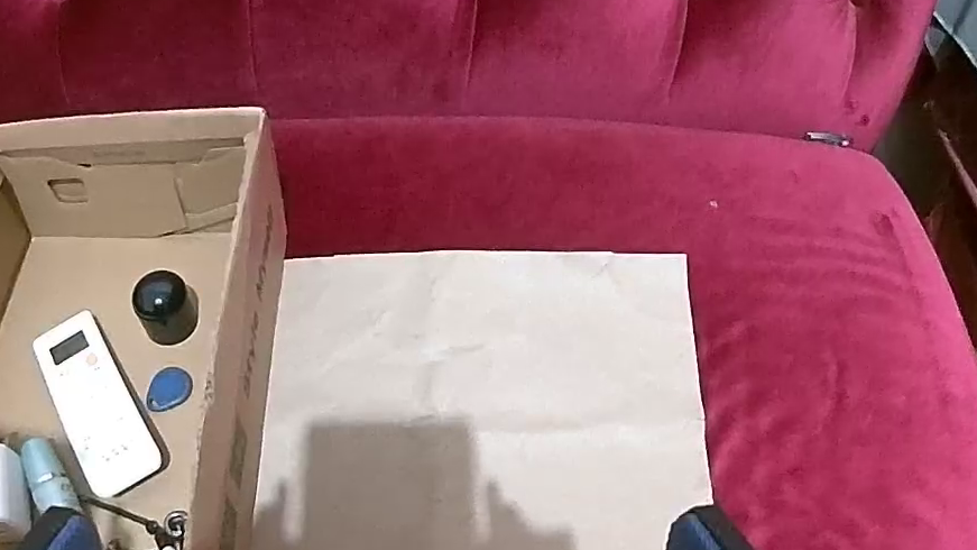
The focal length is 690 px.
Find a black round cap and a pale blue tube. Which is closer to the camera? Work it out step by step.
Black round cap: pixel (163, 304), depth ≈ 41.6 cm
Pale blue tube: pixel (48, 473), depth ≈ 36.8 cm
Compare the depths: 36.8 < 41.6
Closer to the camera: pale blue tube
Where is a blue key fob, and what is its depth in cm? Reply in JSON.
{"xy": [168, 391], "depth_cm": 41.8}
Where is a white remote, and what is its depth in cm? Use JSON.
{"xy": [95, 402], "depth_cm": 39.3}
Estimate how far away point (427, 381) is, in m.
0.42
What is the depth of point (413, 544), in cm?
36.9
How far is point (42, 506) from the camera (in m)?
0.36
